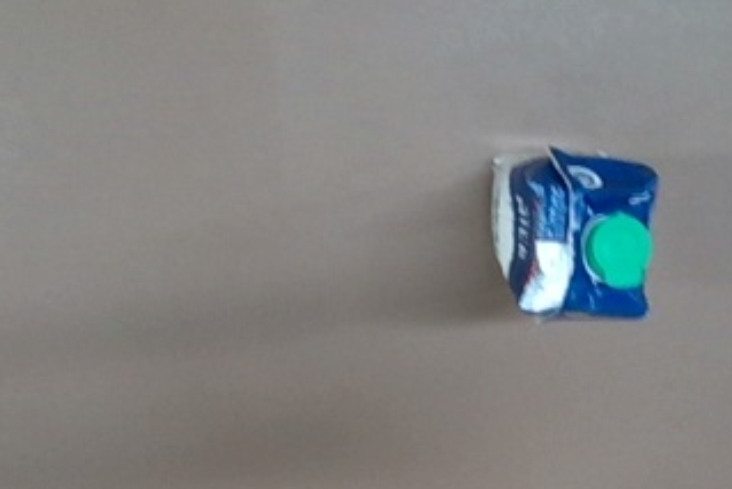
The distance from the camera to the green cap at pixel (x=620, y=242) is 16.9 inches.
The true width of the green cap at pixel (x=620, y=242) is 1.3 inches.
